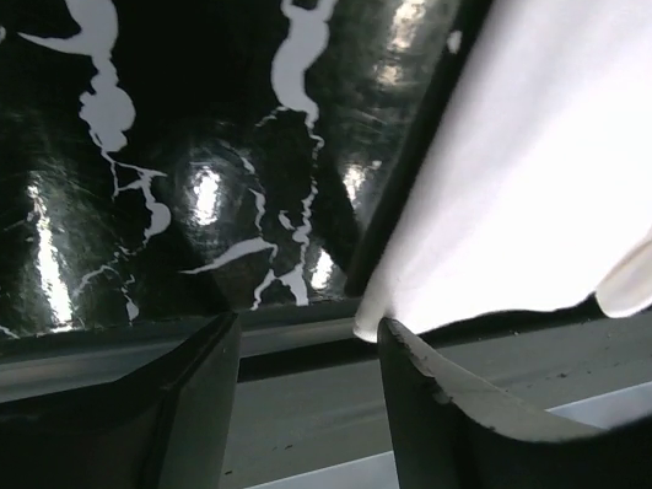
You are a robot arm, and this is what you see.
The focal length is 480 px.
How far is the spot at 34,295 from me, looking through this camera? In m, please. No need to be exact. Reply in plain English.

The spot at 34,295 lies at roughly 0.11 m from the camera.

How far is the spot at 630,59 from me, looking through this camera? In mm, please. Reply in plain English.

The camera sees the spot at 630,59 at a depth of 105 mm.

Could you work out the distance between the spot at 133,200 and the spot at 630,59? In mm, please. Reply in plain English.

As the crow flies, the spot at 133,200 to the spot at 630,59 is 109 mm.

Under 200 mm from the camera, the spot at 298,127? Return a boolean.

True

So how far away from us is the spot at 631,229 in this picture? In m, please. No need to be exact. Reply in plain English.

In camera coordinates, the spot at 631,229 has a depth of 0.16 m.

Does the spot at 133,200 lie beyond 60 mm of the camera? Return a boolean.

True

